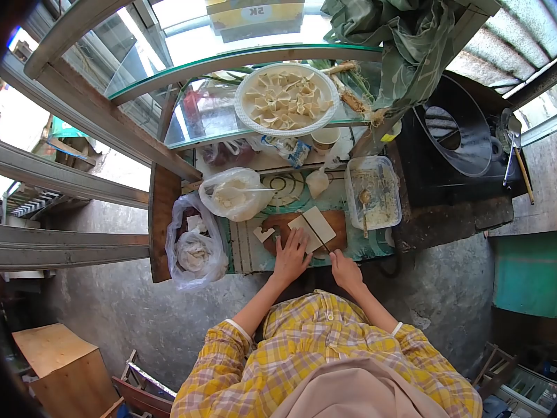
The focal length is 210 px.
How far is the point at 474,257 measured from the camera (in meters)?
1.330

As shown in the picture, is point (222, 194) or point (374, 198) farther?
point (374, 198)

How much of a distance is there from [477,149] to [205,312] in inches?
68.01

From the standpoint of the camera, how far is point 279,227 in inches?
23.05

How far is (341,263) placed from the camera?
19.87 inches

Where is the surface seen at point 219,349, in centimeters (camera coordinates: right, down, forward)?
(-10.5, 23.6, 29.5)

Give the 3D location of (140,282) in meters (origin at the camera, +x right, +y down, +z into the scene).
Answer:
(-1.097, 0.573, 1.348)

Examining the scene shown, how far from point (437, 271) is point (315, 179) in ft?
4.923

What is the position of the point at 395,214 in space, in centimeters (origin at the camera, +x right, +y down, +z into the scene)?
(32.8, 1.6, 54.2)

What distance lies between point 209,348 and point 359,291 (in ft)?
1.127

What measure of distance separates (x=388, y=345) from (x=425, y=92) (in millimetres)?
344

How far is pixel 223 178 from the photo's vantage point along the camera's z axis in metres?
0.463

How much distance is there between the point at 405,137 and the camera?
1.857 ft

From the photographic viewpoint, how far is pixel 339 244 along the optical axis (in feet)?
1.873

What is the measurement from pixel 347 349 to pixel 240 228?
0.432 meters

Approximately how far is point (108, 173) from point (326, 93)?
75.93 inches

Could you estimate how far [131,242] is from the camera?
0.433 meters

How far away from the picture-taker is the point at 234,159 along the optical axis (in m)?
0.559

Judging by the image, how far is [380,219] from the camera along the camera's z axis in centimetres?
59.0
